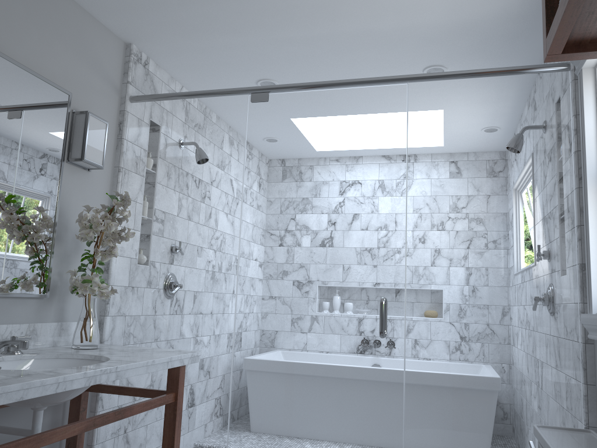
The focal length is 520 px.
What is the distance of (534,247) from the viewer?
5.59 metres

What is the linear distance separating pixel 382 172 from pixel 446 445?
3.75 m

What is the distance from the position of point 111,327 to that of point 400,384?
2991 mm

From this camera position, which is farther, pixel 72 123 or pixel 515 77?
pixel 515 77

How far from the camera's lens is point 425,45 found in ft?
9.31

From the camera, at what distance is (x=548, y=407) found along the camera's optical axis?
15.1 ft

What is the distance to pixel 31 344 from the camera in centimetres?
226

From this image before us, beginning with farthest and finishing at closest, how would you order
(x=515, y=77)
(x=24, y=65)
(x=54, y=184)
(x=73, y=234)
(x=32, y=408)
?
1. (x=515, y=77)
2. (x=73, y=234)
3. (x=54, y=184)
4. (x=24, y=65)
5. (x=32, y=408)

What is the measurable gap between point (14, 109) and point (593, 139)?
2396 millimetres

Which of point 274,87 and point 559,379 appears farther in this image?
point 559,379

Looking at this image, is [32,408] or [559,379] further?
[559,379]

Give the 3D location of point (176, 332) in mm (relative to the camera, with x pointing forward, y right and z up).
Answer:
(5487, -1290, -1154)

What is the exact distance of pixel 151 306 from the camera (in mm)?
5487

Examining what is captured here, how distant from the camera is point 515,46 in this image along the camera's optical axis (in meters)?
2.80

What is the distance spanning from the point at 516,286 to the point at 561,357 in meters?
1.64

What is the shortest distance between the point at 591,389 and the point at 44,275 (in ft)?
7.77

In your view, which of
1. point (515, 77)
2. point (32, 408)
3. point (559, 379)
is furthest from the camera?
point (515, 77)

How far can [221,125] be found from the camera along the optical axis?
7.38 m

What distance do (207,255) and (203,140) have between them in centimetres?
174

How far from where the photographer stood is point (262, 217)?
7.35 metres

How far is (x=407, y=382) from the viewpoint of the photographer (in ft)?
17.1

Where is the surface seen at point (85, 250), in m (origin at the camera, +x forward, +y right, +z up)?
(2.62, -1.08, -0.13)

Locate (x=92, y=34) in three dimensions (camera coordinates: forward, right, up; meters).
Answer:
(2.68, -1.07, 0.98)
